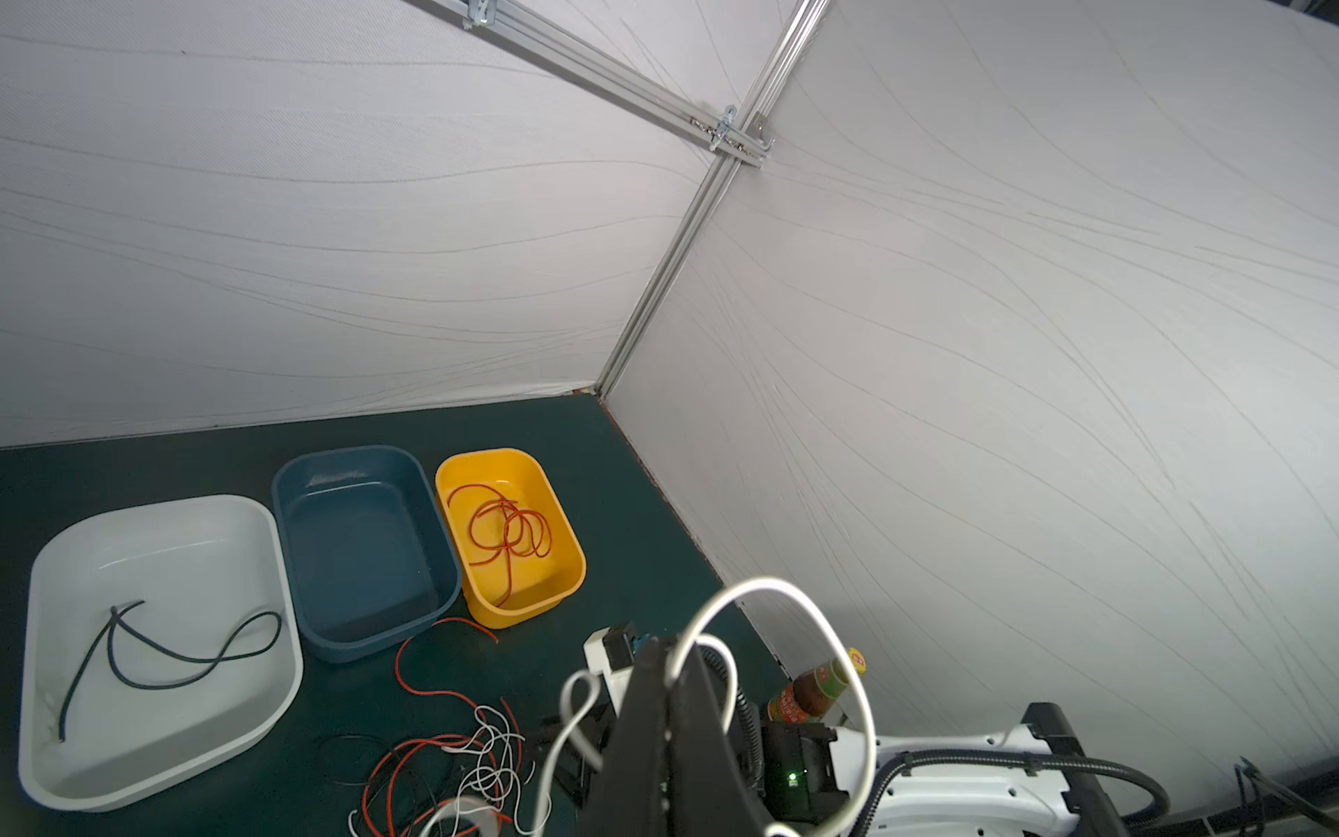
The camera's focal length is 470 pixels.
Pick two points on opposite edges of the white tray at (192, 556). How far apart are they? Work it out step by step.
Actual span ≈ 25.0 cm
Opposite edges: (123, 510), (172, 784)
Apparent span = √((172 - 123)² + (784 - 510)²) = 278 px
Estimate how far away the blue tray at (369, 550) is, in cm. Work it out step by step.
Actual span ≈ 25.7 cm
Opposite edges: (349, 448), (388, 646)
Apparent span = √((388 - 349)² + (646 - 448)²) = 202 px
Distance = focal length × actual span / apparent span = 470 × 25.7 / 202 = 59.8 cm
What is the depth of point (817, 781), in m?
0.395
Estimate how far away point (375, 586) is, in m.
0.582
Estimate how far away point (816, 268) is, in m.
0.761
